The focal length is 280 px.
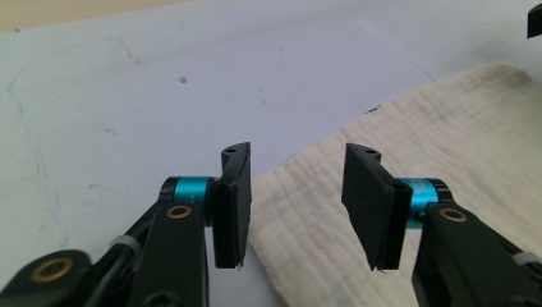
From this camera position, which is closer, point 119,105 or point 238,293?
point 238,293

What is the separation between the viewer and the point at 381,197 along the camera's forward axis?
7.8 cm

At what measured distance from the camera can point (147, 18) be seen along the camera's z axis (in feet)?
0.738

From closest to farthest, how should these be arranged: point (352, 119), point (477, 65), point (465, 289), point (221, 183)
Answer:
1. point (465, 289)
2. point (221, 183)
3. point (352, 119)
4. point (477, 65)

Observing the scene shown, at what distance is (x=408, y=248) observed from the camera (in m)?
0.141

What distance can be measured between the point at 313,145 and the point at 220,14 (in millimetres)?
153

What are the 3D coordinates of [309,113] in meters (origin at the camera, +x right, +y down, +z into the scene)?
(0.027, -0.028, 0.193)

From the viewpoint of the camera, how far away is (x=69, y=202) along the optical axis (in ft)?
0.440

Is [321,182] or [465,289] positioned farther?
[321,182]

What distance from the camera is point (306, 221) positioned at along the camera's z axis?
5.81 inches

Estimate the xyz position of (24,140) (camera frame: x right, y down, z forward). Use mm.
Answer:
(-133, -7, 149)

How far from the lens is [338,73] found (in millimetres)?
223

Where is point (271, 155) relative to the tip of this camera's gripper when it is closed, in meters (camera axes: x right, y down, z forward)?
(-0.009, -0.006, 0.055)

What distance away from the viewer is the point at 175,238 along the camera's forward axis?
60 mm

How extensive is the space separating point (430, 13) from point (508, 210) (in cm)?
24.1

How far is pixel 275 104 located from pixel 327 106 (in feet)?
0.126

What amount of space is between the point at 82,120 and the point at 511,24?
45.1cm

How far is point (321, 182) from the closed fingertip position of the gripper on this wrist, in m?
0.054

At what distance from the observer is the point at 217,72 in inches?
7.95

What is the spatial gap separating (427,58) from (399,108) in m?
0.086

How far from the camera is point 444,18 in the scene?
310 mm

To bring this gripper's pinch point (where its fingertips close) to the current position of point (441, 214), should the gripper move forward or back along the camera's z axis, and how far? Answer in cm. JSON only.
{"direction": "back", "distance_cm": 4.4}

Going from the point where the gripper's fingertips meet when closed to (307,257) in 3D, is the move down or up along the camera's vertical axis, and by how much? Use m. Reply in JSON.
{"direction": "down", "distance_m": 0.044}

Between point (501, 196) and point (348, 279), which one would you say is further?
point (501, 196)

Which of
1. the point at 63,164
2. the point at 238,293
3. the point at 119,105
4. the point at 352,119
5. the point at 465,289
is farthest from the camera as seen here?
the point at 352,119

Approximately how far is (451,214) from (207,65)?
0.596ft

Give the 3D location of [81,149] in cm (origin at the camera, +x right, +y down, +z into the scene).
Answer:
(-10.4, -0.2, 15.1)
